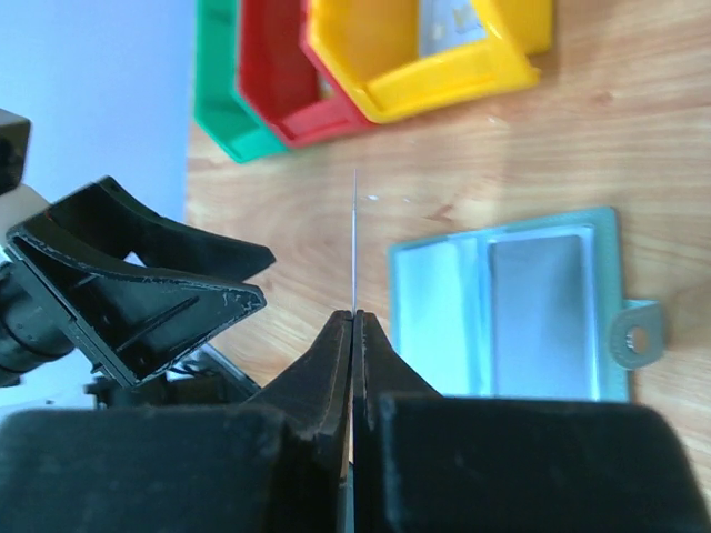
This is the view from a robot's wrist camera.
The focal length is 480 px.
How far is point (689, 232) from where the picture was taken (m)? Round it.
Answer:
0.19
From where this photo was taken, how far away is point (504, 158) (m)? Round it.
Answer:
0.26
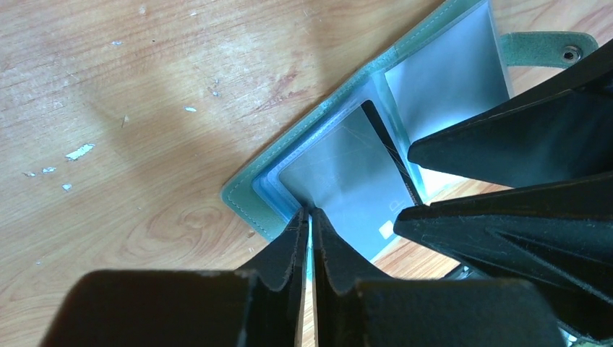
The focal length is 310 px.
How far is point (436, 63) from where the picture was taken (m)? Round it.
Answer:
0.15
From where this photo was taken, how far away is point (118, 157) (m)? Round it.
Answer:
0.11
